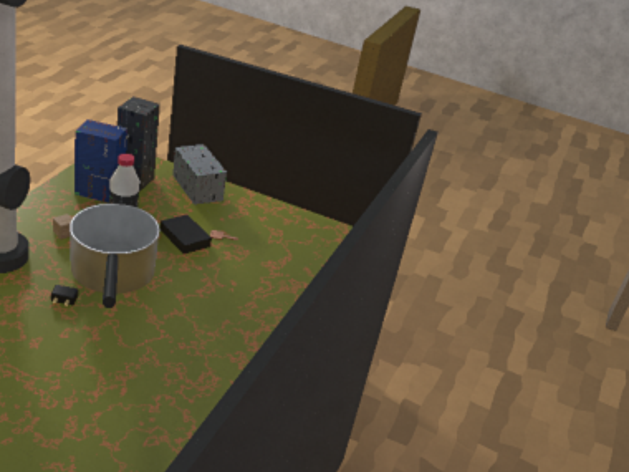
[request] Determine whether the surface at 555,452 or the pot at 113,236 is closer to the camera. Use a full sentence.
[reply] Of the two, the surface at 555,452 and the pot at 113,236, the one nearest the camera is the pot at 113,236.
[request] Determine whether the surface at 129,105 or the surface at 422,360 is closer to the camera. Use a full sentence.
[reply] Of the two, the surface at 129,105 and the surface at 422,360, the one nearest the camera is the surface at 129,105.
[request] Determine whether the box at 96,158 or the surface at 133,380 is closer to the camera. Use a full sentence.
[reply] Of the two, the box at 96,158 and the surface at 133,380, the one nearest the camera is the surface at 133,380.
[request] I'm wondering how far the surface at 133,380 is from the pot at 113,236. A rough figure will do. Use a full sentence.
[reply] The Euclidean distance from the pot at 113,236 to the surface at 133,380 measures 0.4 m.
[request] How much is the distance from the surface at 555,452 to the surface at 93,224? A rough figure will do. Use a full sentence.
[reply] The surface at 555,452 and the surface at 93,224 sit about 1.5 m from each other.
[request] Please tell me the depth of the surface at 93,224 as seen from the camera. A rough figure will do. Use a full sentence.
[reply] The camera sees the surface at 93,224 at a depth of 1.6 m.
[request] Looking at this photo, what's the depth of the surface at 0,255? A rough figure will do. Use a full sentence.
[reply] The surface at 0,255 lies at roughly 1.5 m from the camera.
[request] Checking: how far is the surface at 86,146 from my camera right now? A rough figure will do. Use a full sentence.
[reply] The surface at 86,146 is at a depth of 1.7 m.
